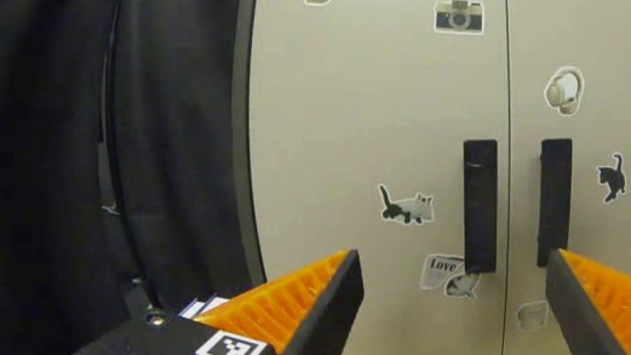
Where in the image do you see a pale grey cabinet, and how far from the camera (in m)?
[477,129], 0.334 m

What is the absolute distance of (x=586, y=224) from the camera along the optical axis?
33.1cm

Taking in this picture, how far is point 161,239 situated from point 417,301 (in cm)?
60.8

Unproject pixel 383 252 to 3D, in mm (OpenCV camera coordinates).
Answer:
(63, 86, 382)

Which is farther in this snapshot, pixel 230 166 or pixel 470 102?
pixel 230 166

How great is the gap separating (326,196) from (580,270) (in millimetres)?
274

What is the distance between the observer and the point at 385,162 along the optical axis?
1.179ft

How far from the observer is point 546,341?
0.374m

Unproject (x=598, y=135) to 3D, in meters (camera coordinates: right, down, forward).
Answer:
(0.277, -0.036, 0.307)

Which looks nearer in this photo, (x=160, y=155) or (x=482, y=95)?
(x=482, y=95)

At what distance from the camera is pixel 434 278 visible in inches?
14.85

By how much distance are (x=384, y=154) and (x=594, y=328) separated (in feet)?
0.934

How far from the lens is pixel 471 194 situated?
31.6 centimetres

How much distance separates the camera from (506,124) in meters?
0.327

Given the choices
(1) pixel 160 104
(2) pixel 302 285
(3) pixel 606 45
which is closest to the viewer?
(2) pixel 302 285

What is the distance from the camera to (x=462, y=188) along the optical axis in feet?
1.146

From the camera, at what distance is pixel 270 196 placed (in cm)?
39.2

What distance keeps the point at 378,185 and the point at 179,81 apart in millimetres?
543
